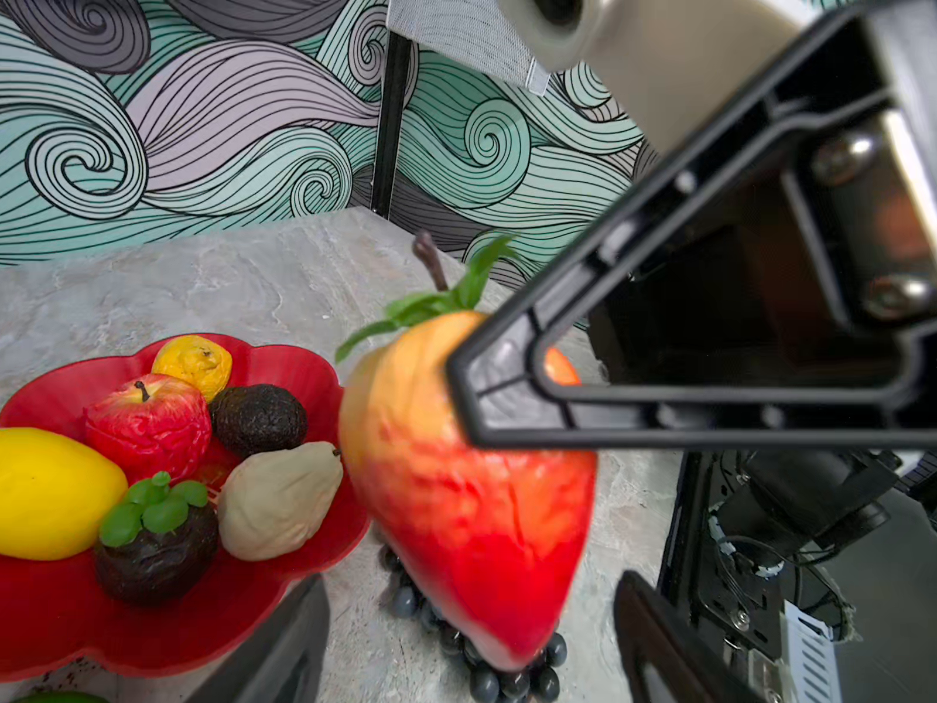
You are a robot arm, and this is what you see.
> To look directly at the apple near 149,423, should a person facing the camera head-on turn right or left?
Right
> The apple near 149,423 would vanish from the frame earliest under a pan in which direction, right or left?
Right
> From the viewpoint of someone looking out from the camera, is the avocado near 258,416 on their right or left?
Left
